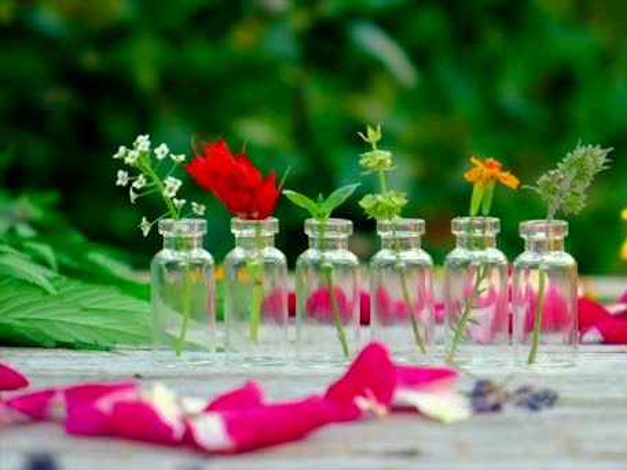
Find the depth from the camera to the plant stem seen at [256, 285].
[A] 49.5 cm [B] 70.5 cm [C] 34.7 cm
[B]
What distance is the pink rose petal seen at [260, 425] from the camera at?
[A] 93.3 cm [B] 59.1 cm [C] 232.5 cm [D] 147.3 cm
[B]
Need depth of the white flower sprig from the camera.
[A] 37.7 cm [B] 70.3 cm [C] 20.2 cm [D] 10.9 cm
[B]
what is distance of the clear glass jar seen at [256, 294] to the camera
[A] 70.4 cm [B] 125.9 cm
[A]
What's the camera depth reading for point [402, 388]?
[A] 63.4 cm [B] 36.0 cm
[A]
